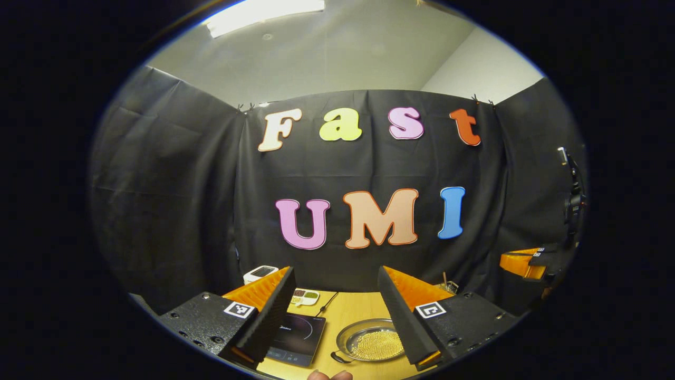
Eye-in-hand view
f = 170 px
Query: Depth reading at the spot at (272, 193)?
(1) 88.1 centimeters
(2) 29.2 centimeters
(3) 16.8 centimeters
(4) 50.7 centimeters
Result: 1
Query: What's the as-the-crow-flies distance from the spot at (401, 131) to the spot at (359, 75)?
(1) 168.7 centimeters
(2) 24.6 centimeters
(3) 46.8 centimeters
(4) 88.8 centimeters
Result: 1
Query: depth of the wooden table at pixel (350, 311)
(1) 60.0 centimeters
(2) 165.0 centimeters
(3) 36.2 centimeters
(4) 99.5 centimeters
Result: 1
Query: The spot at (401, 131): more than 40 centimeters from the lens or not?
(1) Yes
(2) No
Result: 1
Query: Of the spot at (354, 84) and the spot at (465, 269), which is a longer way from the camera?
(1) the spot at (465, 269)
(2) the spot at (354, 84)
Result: 2
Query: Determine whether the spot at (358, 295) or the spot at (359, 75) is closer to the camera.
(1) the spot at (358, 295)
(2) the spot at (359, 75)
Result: 1
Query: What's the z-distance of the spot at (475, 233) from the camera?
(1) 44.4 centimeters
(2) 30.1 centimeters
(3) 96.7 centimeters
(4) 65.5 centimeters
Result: 4
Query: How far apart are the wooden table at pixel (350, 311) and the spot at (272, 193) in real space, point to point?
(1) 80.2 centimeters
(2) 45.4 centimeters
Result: 1
